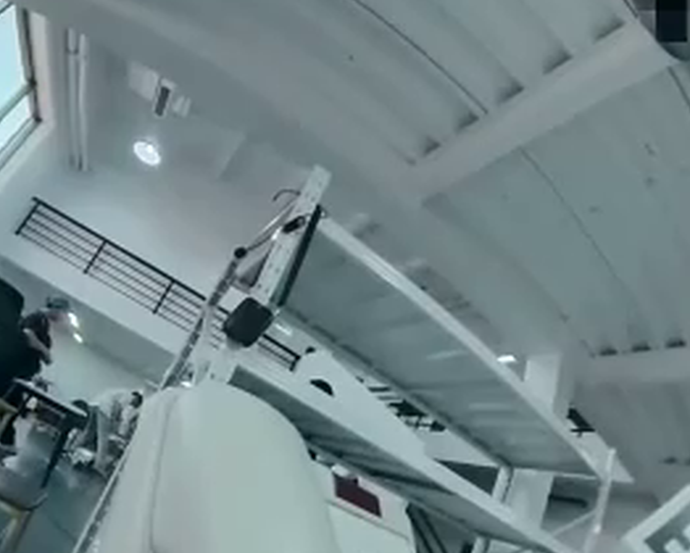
- Please report the distance between the lens and the spot at pixel (346, 193).
1: 13.1 feet
2: 6.9 feet
3: 3.6 feet
4: 1.9 feet
- 2
- what depth is the spot at pixel (364, 169) at
1: 6.3 feet
2: 4.4 feet
3: 3.0 feet
- 1
- What distance separates the spot at pixel (140, 330) from the camera?
1: 20.0 feet
2: 11.5 feet
3: 3.8 feet
4: 6.6 feet
- 1
- How much is the distance from the spot at pixel (346, 193) to the spot at pixel (488, 549)?
1: 6.7 feet
2: 11.3 feet
- 1
